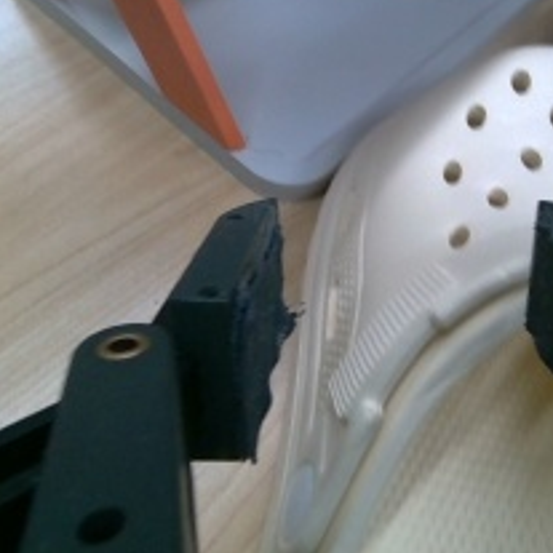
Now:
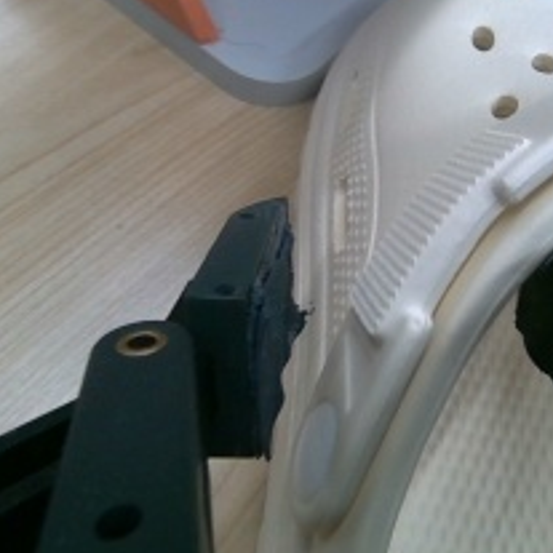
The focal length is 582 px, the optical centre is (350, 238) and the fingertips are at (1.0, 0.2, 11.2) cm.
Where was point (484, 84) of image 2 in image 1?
[448, 213]
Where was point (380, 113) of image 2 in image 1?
[368, 230]
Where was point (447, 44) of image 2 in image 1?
[423, 175]
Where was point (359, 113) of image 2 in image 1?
[353, 224]
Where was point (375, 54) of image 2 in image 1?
[368, 176]
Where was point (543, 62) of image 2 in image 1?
[497, 196]
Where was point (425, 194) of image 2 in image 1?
[387, 311]
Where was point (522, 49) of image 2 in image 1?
[482, 184]
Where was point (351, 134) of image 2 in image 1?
[346, 242]
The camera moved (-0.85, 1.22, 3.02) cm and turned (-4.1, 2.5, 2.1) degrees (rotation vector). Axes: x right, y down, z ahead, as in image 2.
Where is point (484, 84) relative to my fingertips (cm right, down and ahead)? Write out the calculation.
Match in image 1: (448, 213)
Lens distortion: small
Corrected for the turn = (448, 213) rotated by (4.1, -2.5, -2.1) degrees = (421, 168)
Shift in y = 168 − 84 = 84 px
Pixels from centre = 168 − 238 = -70 px
Depth = (focal length × move down − pixels from centre × move ahead) / shift = (582 × 1.22 − (-70) × 3.02) / 84 = (710.04 − (-211.4)) / 84 = 921.44 / 84 = 11.0 cm
Right of the camera = (x − centre x) × depth / focal length = (484 − 350) × 11.0 / 582 = 2.5 cm
Down from the camera = (y − centre y) × depth / focal length = (84 − 238) × 11.0 / 582 = -2.9 cm
From the fingertips = (right, down, depth) − fingertips = (2.5, -2.9, 11.0) − (1.0, 0.2, 11.2) = (1.5, -3.1, -0.2) cm
Is that point where the fingertips would close? no
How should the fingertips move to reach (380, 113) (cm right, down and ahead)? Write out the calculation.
Match in image 1: (368, 230)
Lens distortion: small
Corrected for the turn = (368, 230) rotated by (4.1, -2.5, -2.1) degrees = (342, 188)
Shift in y = 188 − 113 = 75 px
Pixels from centre = 188 − 238 = -50 px
Depth = (focal length × move down − pixels from centre × move ahead) / shift = (582 × 1.22 − (-50) × 3.02) / 75 = (710.04 − (-151)) / 75 = 861.04 / 75 = 11.5 cm
Right of the camera = (x − centre x) × depth / focal length = (380 − 350) × 11.5 / 582 = 0.6 cm
Down from the camera = (y − centre y) × depth / focal length = (113 − 238) × 11.5 / 582 = -2.5 cm
From the fingertips = (right, down, depth) − fingertips = (0.6, -2.5, 11.5) − (1.0, 0.2, 11.2) = (-0.4, -2.7, 0.3) cm
Is that point where the fingertips would close? no
